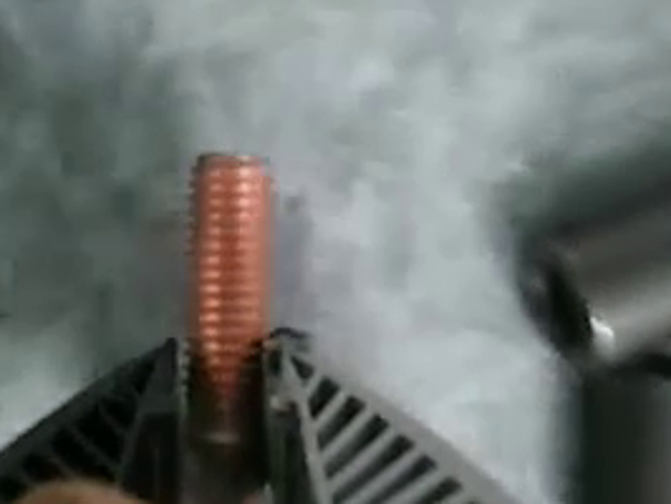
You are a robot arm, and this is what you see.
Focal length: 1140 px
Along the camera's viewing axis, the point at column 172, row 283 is 138 mm out.
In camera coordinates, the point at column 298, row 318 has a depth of 143 mm.
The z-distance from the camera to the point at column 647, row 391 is 144 mm.
